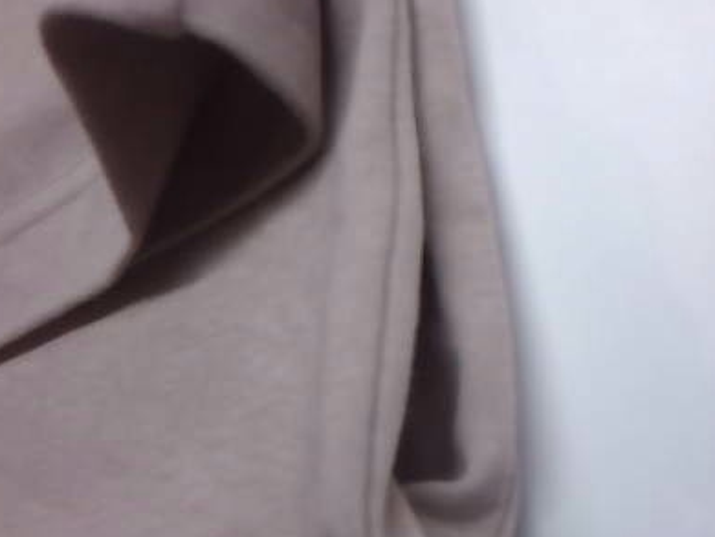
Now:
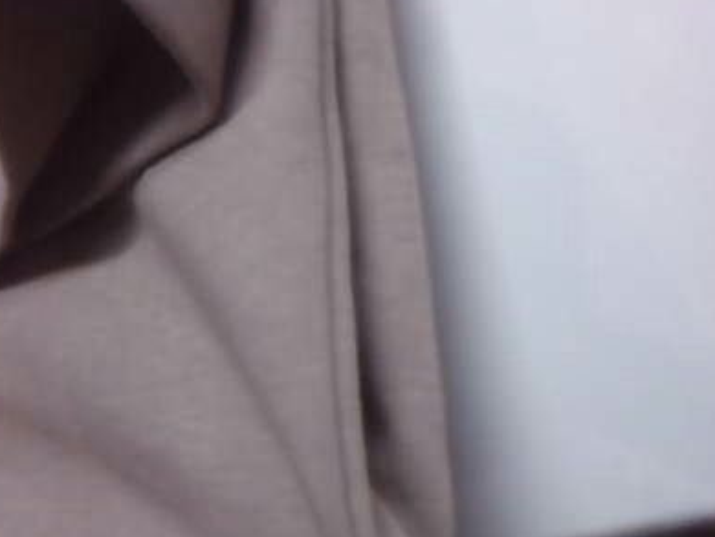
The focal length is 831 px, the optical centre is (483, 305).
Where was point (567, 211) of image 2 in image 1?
out of view
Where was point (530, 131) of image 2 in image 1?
out of view
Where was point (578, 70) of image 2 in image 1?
out of view
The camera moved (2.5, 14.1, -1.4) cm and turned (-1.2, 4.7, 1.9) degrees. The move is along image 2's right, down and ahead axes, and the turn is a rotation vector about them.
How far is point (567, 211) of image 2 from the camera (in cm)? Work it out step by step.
In image 1: out of view, so can't triangulate
Depth by eye: about 11.6 cm
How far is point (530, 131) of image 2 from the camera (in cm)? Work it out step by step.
In image 1: out of view, so can't triangulate
Depth by eye: about 11.8 cm
